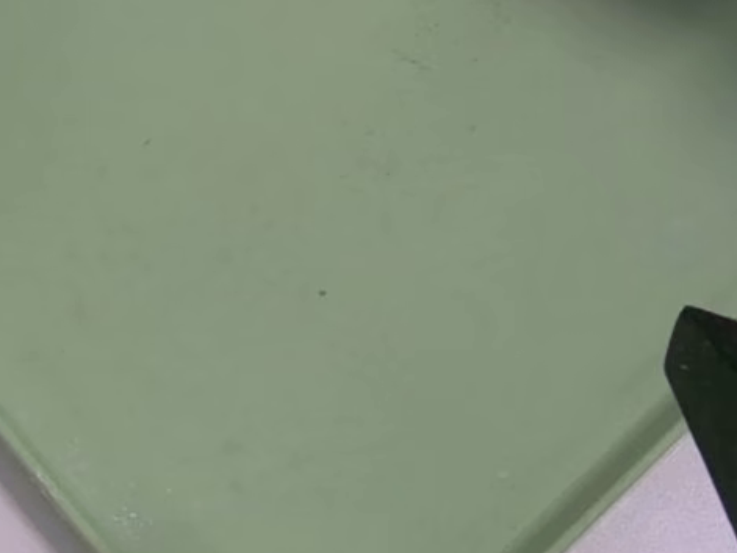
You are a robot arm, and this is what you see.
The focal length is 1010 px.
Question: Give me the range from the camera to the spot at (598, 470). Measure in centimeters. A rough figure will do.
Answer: Approximately 26 centimeters.

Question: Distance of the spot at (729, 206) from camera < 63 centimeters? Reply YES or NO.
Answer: YES.

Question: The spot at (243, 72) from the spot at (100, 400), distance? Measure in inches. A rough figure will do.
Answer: Looks like 4 inches.

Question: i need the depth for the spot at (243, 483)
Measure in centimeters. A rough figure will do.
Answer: It's about 24 centimeters away.

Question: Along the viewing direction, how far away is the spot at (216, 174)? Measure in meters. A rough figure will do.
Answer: It's roughly 0.28 meters from the lens.

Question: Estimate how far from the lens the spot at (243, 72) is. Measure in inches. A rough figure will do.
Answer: Roughly 12 inches from the viewpoint.

